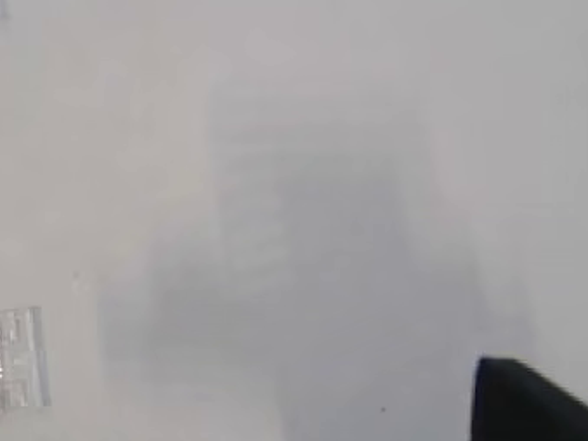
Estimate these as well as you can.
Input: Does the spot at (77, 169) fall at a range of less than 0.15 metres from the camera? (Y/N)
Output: N
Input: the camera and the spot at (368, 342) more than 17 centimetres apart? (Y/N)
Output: Y
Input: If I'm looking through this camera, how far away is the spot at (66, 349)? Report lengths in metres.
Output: The spot at (66, 349) appears at a camera distance of 0.312 metres.
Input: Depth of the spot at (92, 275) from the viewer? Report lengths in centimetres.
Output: In camera coordinates, the spot at (92, 275) has a depth of 31.6 centimetres.
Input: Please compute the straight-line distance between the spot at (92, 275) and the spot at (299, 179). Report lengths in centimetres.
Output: The distance of the spot at (92, 275) from the spot at (299, 179) is about 8.9 centimetres.
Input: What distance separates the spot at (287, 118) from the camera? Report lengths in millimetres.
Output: The camera sees the spot at (287, 118) at a depth of 335 millimetres.
